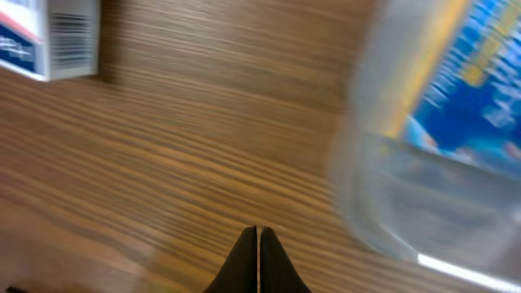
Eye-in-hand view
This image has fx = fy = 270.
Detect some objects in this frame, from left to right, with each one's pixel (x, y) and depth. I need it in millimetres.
- white and blue box: [41, 40]; 129 mm
- clear plastic container: [456, 211]; 157 mm
- blue and yellow packet: [468, 111]; 137 mm

